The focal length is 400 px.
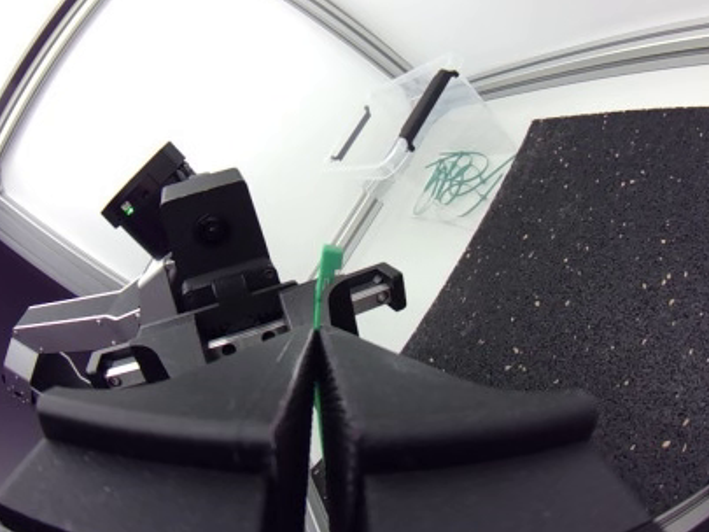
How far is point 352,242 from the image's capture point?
2.731ft

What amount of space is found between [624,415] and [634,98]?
0.36 meters

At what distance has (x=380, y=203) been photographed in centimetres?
83.4

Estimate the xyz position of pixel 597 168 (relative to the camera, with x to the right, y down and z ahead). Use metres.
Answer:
(0.269, -0.098, 0.368)

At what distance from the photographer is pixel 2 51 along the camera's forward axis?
412 mm

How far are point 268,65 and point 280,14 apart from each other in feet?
0.40

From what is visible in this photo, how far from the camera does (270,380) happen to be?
6.2 centimetres

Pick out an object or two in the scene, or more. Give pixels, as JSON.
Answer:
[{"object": "transparent bin", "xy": [410, 109]}]

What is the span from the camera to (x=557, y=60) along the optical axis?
474 millimetres

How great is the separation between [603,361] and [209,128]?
0.75m

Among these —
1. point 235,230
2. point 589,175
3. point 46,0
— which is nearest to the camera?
point 235,230

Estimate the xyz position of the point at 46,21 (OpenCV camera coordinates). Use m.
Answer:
(-0.588, -0.459, 0.481)

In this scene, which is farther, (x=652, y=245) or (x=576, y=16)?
(x=576, y=16)

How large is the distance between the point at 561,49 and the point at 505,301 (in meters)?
0.40

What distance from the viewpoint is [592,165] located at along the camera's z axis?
1.234 feet

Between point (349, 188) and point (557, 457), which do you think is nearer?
point (557, 457)

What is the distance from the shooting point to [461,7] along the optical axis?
534 mm

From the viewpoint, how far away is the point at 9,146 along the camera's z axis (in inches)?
22.36
